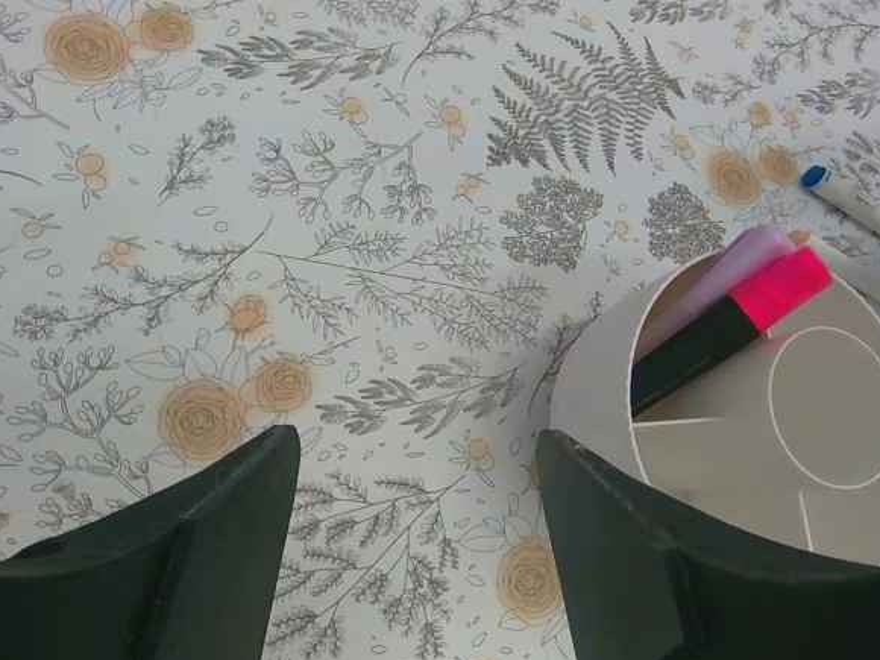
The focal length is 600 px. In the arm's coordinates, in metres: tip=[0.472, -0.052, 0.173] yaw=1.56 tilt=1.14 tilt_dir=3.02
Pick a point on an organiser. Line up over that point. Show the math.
Organiser: at (820, 477)
Going straight down, the gripper lands at: (344, 479)
Error right in the picture ≈ 0.176 m
Error up in the picture ≈ -0.002 m
Picture right, in the arm's axes = (cos(yaw), sin(yaw)) = (cos(1.56), sin(1.56)) = (0.011, 1.000)
Picture up, in the arm's axes = (-sin(yaw), cos(yaw)) = (-1.000, 0.011)
Move = error right × picture right + error up × picture up = 0.176 × (0.011, 1.000) + (-0.002) × (-1.000, 0.011) = (0.004, 0.176) m
Target = tip + move = (0.472, -0.052) + (0.004, 0.176) = (0.476, 0.124) m
Distance to move = √(0.004² + 0.176²) = 0.176 m
Lined up already (within 0.02 m)? 0.176 ≥ 0.02, so no
